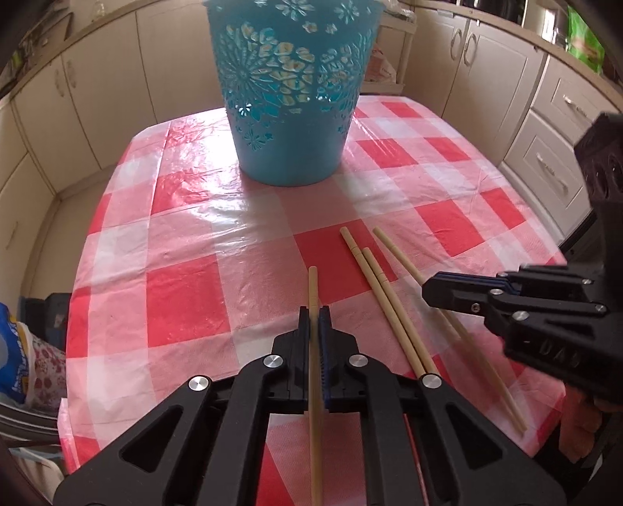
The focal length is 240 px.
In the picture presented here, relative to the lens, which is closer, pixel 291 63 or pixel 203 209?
pixel 291 63

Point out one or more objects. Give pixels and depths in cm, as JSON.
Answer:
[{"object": "blue plastic basket", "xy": [290, 97], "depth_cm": 12.7}]

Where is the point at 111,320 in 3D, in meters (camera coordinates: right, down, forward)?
(-0.133, 0.045, 0.115)

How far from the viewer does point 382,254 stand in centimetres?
16.4

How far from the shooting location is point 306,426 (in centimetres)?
9.9

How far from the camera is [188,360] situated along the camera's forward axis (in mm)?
112

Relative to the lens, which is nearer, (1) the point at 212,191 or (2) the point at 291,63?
(2) the point at 291,63

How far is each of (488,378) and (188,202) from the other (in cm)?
26.4

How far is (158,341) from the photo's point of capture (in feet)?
0.377

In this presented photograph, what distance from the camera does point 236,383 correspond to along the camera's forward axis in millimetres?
66

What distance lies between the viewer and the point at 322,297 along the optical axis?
0.469 ft

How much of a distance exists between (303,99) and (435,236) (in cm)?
14.4

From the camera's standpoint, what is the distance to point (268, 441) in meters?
0.092

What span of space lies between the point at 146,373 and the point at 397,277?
170 millimetres

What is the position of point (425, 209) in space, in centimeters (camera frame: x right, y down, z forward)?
(10.4, -3.9, 19.5)

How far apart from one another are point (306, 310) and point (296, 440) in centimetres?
7.0

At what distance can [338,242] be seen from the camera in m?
0.168

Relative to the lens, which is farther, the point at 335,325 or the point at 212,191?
the point at 212,191
